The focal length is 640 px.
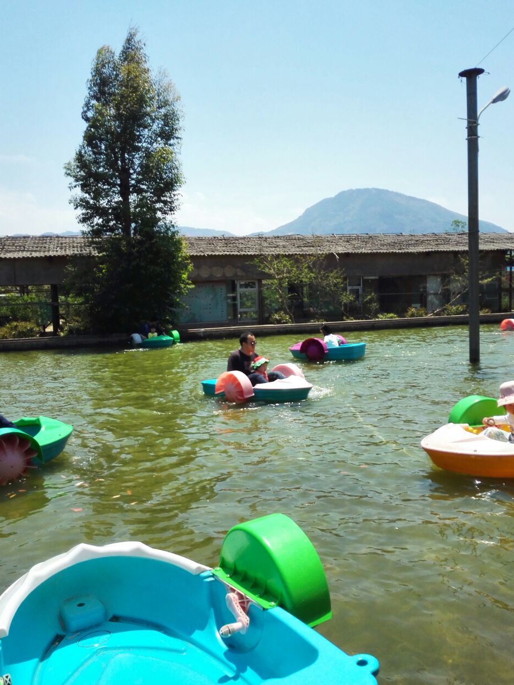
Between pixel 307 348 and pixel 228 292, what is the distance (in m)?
13.9

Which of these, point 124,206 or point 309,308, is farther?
point 309,308

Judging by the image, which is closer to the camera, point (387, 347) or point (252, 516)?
point (252, 516)

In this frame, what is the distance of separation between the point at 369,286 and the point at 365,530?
26286 millimetres

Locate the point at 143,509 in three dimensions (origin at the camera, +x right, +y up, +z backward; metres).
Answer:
(-1.07, -1.56, -6.04)

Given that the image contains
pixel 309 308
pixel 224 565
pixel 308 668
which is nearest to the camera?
pixel 308 668

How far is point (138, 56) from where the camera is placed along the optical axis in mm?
25383

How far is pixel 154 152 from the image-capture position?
25.0 m

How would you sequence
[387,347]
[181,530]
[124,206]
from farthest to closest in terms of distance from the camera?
[124,206], [387,347], [181,530]

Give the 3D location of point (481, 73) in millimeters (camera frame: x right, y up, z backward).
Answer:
(4686, 5629, -13457)

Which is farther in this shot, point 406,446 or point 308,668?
point 406,446

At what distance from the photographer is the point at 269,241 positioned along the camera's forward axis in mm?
31379

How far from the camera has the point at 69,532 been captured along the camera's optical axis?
5.57m

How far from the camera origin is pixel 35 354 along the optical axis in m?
21.0

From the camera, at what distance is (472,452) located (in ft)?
20.2

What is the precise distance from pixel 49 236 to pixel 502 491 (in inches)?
1045

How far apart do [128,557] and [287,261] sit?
25765 mm

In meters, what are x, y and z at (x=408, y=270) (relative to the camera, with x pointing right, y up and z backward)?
(7.28, 3.46, -30.96)

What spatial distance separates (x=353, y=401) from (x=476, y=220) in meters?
5.97

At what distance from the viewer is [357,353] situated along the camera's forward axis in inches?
630

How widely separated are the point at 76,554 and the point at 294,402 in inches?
290

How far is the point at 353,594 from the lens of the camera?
14.1 feet

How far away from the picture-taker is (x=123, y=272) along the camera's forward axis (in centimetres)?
2462
